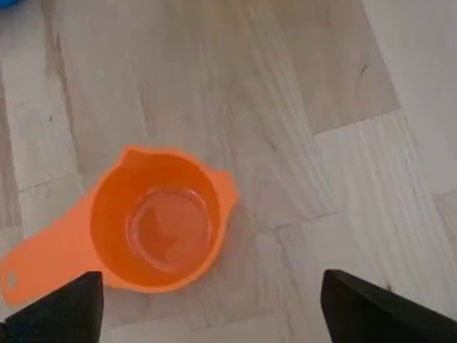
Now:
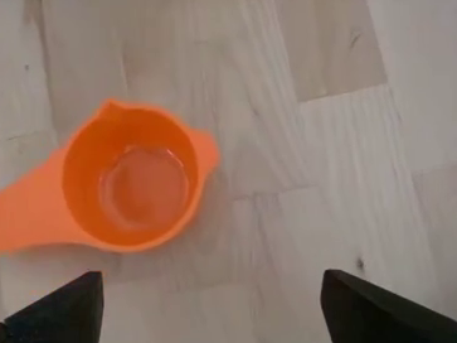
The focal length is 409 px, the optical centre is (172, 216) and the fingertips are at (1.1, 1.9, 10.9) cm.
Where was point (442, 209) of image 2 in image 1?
out of view
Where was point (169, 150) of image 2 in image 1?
[191, 190]
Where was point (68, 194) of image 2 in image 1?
[96, 238]
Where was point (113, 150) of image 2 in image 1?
[138, 193]
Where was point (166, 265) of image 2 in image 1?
[195, 302]
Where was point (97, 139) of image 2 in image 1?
[121, 184]
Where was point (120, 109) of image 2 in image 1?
[140, 154]
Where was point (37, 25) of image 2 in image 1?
[58, 76]
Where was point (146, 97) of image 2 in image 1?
[165, 139]
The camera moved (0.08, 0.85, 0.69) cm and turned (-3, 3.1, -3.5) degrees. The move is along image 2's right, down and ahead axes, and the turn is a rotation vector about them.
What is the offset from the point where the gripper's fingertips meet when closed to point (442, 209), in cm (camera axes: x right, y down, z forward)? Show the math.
In image 1: out of view, so can't triangulate
Estimated depth ≈ 20.5 cm
Right of the camera ≈ 13.7 cm
Down from the camera ≈ -0.3 cm
From the fingertips = (right, down, depth) - fingertips = (13.7, -0.3, 20.5) - (1.1, 1.9, 10.9) = (12.6, -2.2, 9.6) cm
Would the fingertips close on that exact spot? no
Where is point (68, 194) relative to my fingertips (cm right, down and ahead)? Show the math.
In image 1: (96, 238)
Lens distortion: small
With the camera's turn undone = (96, 238) rotated by (3, -3.1, 3.5) degrees = (72, 211)
Shift in y = 211 - 194 = 17 px
Pixels from centre = 211 - 216 = -5 px
Depth = (focal length * move down - pixels from centre * move ahead) / shift = (409 * 0.85 - (-5) * 0.69) / 17 = (347.65 - (-3.45)) / 17 = 351.1 / 17 = 20.7 cm
Right of the camera = (x - centre x) * depth / focal length = (68 - 172) * 20.7 / 409 = -5.3 cm
Down from the camera = (y - centre y) * depth / focal length = (194 - 216) * 20.7 / 409 = -1.1 cm
From the fingertips = (right, down, depth) - fingertips = (-5.3, -1.1, 20.7) - (1.1, 1.9, 10.9) = (-6.4, -3.0, 9.8) cm
Would the fingertips close on that exact spot? no
